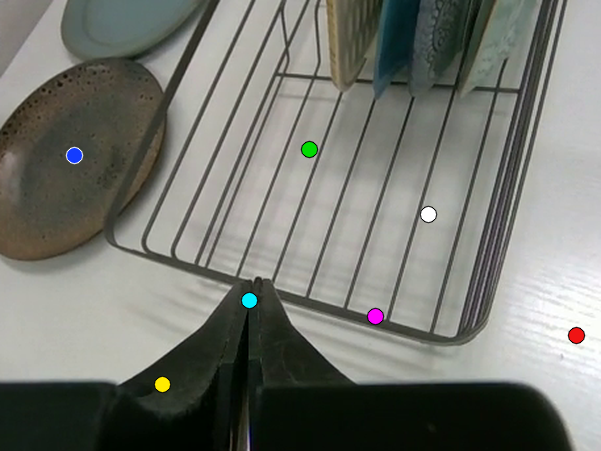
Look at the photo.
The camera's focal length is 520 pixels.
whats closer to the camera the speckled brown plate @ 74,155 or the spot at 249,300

Pretty sure it's the spot at 249,300.

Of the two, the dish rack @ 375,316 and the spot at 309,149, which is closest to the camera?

The dish rack @ 375,316 is nearer the lens.

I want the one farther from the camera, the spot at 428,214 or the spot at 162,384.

It's the spot at 428,214.

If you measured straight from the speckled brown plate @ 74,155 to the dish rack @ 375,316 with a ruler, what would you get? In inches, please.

Close to 14.5 inches.

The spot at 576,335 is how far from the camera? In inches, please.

Estimated at 12.8 inches.

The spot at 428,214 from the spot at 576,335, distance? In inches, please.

About 4.9 inches.

